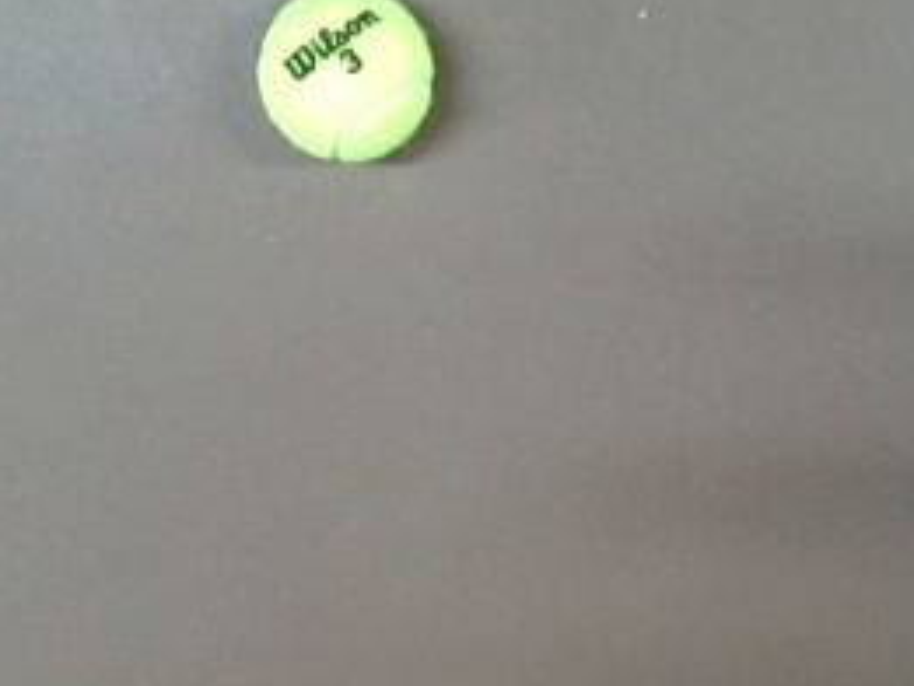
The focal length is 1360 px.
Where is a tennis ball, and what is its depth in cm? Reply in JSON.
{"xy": [344, 68], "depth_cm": 51.0}
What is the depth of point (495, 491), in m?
0.61
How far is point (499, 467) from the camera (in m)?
0.61
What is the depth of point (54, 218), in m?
0.59
